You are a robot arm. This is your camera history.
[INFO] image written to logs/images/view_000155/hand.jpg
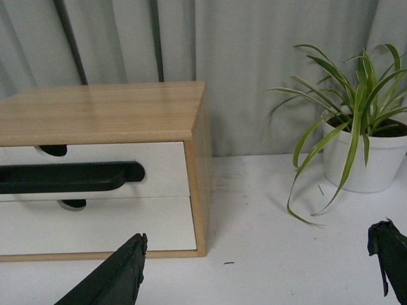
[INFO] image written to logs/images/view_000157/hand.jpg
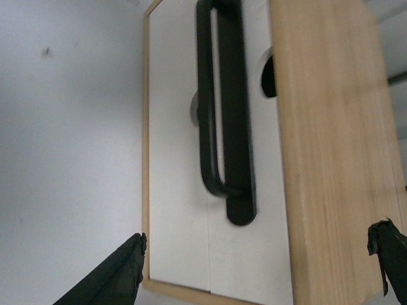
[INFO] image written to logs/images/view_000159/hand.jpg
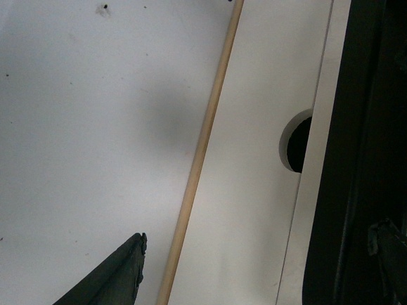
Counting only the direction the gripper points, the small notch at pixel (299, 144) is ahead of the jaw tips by 8.2 cm.
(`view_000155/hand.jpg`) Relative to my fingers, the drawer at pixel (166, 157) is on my left.
